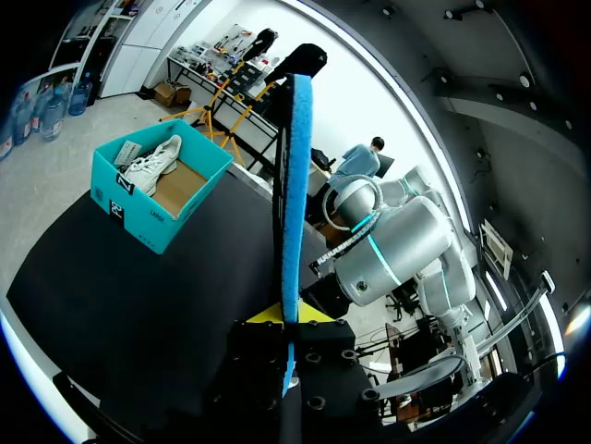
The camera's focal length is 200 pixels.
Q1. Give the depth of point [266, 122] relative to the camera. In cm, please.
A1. It's about 232.7 cm away.

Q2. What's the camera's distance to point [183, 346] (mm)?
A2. It's roughly 318 mm from the lens.

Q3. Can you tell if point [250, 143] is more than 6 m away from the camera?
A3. no

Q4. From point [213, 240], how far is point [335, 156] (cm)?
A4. roughly 288.3 cm

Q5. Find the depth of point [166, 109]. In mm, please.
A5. About 2048 mm from the camera.

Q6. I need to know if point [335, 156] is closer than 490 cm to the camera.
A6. yes

